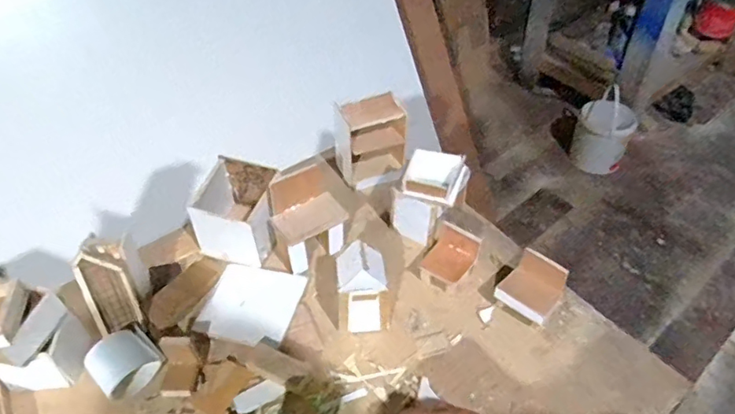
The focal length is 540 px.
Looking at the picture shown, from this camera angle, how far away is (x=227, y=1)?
107.6 cm

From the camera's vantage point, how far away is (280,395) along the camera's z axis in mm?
532

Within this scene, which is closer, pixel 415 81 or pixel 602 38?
pixel 415 81

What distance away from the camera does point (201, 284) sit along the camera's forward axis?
24.81 inches

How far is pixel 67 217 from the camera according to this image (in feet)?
3.25

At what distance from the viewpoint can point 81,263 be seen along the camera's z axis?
1.761ft

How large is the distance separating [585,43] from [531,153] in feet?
1.86

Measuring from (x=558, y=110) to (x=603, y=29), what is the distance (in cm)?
41.5

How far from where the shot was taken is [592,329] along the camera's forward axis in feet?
1.91

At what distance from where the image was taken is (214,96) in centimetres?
107.6

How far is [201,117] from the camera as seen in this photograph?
1.07 metres

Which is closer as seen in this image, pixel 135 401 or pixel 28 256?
pixel 135 401

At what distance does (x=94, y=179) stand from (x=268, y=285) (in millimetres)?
587

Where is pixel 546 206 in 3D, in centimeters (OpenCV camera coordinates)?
(61.2, -0.1, 183.2)

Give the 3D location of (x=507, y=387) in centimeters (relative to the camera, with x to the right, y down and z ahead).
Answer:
(14.1, 18.1, 53.6)

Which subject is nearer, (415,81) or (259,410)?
(259,410)

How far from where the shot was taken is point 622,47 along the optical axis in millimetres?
2055

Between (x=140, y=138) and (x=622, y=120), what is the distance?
5.031ft

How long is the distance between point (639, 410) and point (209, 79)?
0.92 meters

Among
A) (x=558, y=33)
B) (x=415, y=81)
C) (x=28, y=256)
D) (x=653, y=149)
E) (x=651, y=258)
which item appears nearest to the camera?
(x=28, y=256)

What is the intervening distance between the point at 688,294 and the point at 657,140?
2.249 ft

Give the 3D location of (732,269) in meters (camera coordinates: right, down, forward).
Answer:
(1.066, 0.183, 1.566)

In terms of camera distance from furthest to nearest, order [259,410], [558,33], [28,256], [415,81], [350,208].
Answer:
[558,33], [415,81], [28,256], [350,208], [259,410]
